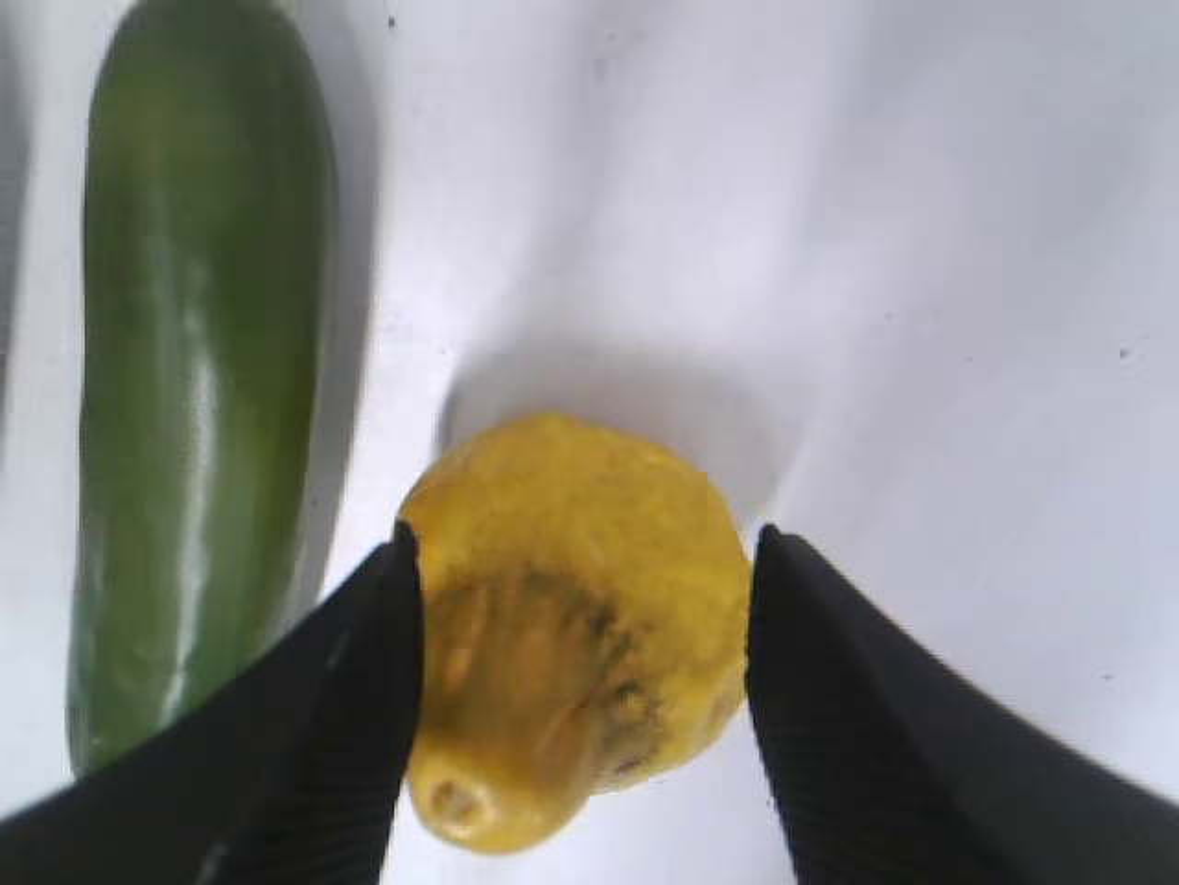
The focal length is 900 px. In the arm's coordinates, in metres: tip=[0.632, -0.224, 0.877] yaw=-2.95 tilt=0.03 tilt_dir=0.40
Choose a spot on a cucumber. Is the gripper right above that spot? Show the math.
Cucumber: at (210, 170)
Spot straight below the gripper: (588, 476)
Offset right in the picture ≈ -0.057 m
Offset up in the picture ≈ 0.049 m
Picture right, in the arm's axes = (cos(yaw), sin(yaw)) = (cos(-2.95), sin(-2.95)) = (-0.982, -0.190)
Picture up, in the arm's axes = (-sin(yaw), cos(yaw)) = (0.190, -0.982)
Move = offset right × picture right + offset up × picture up = -0.057 × (-0.982, -0.190) + 0.049 × (0.190, -0.982) = (0.065, -0.037) m
New position = tip + move = (0.632, -0.224) + (0.065, -0.037) = (0.697, -0.261) m
Distance to move = √(0.065² + (-0.037)²) = 0.075 m
Lined up (within 0.02 m)? 0.075 ≥ 0.02, so no
